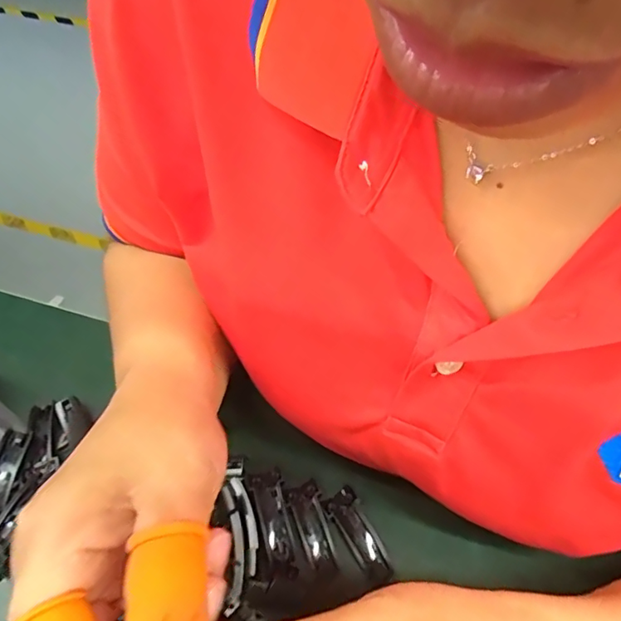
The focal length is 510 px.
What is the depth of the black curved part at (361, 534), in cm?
32.3
